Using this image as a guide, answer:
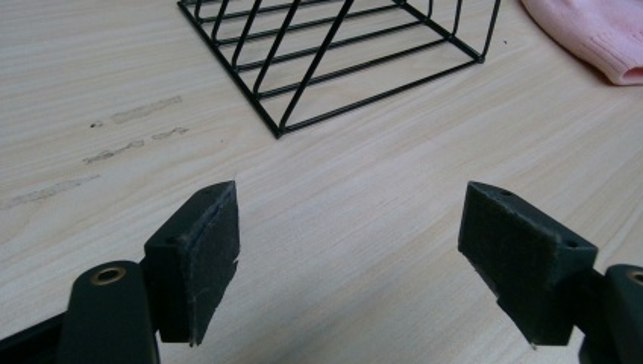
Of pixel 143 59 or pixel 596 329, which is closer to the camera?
pixel 596 329

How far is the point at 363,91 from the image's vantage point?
22.8 centimetres

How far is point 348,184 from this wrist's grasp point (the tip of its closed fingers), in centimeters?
6.6

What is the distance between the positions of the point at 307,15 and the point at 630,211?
0.27 meters

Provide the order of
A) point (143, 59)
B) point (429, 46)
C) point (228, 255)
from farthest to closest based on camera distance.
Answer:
point (429, 46) > point (143, 59) > point (228, 255)

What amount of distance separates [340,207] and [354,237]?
1.8 cm

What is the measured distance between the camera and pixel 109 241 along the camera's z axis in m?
0.14

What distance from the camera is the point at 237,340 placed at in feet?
0.42

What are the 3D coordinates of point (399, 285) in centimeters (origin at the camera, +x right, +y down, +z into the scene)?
(3.5, 4.7, 14.9)

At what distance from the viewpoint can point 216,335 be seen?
0.419 ft

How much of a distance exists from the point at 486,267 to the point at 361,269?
6.9 centimetres

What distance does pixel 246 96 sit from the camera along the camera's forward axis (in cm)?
20.8

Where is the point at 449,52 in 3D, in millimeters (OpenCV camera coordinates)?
(107, -108, 273)

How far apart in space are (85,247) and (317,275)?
0.10 m

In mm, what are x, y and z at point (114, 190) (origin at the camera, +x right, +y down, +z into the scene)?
(-100, 4, 158)

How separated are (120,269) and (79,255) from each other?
97 mm

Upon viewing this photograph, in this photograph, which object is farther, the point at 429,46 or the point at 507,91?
the point at 429,46

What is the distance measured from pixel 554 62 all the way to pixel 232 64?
0.27m

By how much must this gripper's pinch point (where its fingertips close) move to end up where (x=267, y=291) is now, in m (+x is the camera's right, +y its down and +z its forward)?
(-0.033, 0.039, 0.026)

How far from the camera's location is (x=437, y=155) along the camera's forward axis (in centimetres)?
20.0

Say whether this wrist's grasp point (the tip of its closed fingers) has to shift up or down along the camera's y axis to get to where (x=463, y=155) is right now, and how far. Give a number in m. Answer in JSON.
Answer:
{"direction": "up", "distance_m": 0.024}

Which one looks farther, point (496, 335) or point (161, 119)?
point (161, 119)

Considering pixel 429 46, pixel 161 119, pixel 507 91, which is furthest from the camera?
pixel 429 46

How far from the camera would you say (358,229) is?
163mm

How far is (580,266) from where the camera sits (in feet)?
0.22

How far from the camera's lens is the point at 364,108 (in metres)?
0.22

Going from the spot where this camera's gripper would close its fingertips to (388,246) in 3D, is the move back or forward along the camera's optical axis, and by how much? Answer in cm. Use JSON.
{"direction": "forward", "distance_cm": 4.7}
